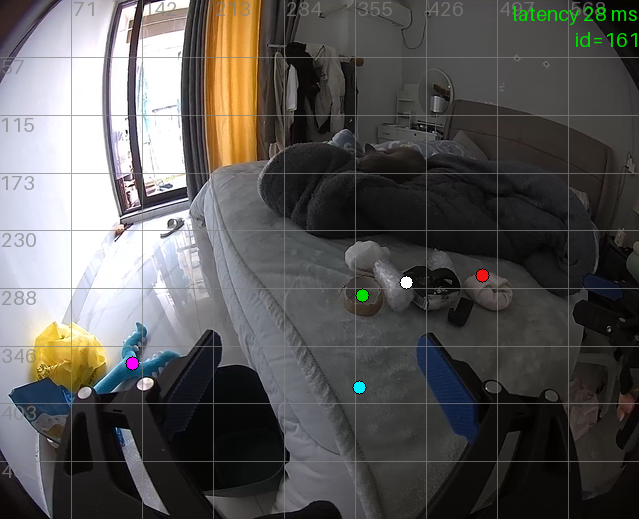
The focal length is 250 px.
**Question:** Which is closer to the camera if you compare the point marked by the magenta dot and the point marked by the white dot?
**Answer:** the point marked by the white dot

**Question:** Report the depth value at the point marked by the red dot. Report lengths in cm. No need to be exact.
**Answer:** 30 cm

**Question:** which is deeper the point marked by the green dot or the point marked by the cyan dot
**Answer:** the point marked by the green dot

